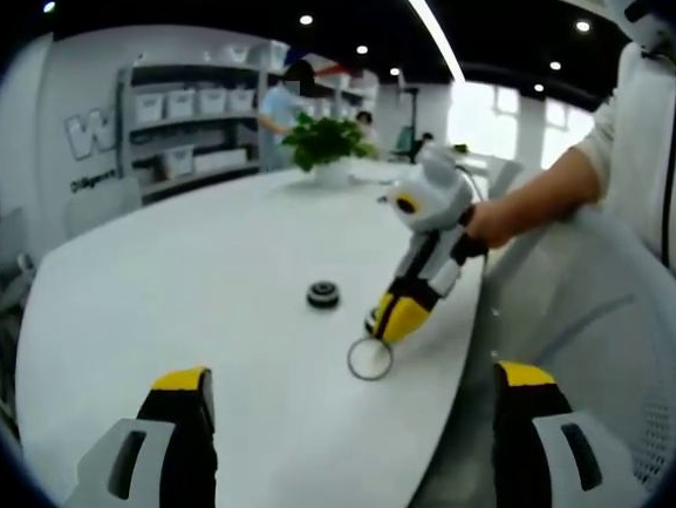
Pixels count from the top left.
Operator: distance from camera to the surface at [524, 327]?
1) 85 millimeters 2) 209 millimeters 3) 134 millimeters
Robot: 2)
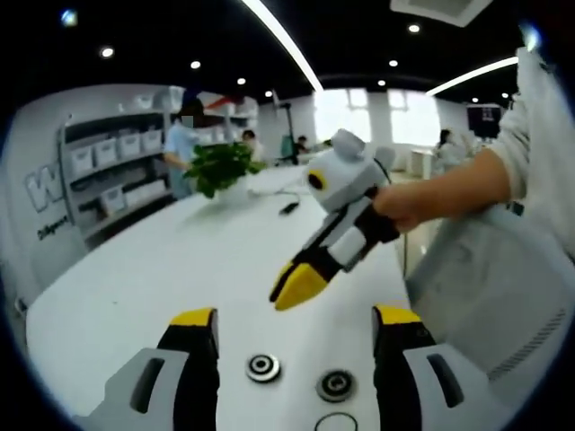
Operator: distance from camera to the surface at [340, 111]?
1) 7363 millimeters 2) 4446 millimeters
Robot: 2)
